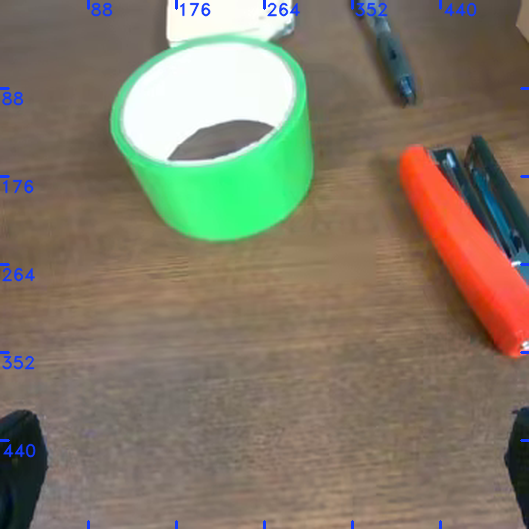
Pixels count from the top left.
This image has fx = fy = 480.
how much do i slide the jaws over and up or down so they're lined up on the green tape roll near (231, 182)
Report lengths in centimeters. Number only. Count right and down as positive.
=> [-2.1, -1.6]
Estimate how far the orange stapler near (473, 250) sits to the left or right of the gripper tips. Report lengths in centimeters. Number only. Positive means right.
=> +7.7
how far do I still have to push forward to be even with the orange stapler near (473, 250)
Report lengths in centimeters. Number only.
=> 10.4
